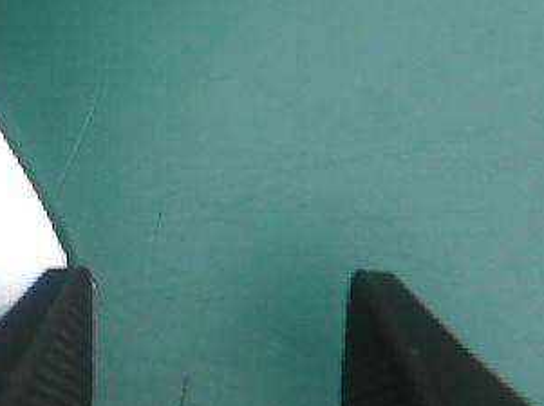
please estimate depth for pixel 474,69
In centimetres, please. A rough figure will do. Pixel 474,69 sits about 35 centimetres away.
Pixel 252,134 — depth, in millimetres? The camera is 351 millimetres from pixel 252,134.
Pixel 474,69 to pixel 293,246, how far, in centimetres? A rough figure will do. It comes to 10 centimetres.
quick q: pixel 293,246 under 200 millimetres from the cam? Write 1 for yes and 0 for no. 0
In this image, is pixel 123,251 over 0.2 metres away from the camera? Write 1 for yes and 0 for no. 1
